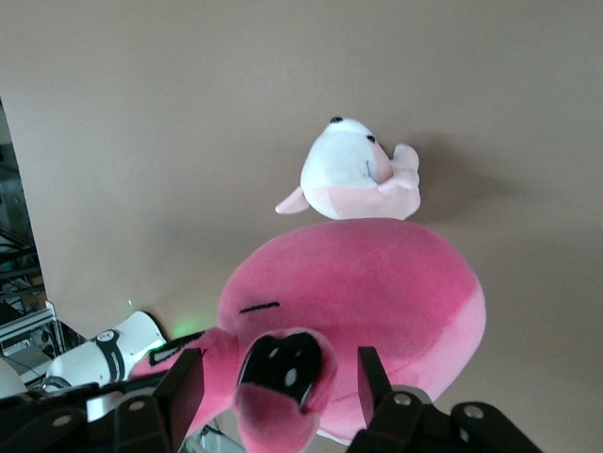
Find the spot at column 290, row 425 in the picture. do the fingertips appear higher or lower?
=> Higher
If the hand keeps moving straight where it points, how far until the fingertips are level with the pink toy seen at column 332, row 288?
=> 65 millimeters
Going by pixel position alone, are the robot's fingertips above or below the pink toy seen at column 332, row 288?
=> Below
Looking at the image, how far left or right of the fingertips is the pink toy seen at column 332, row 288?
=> Right: 29 millimeters
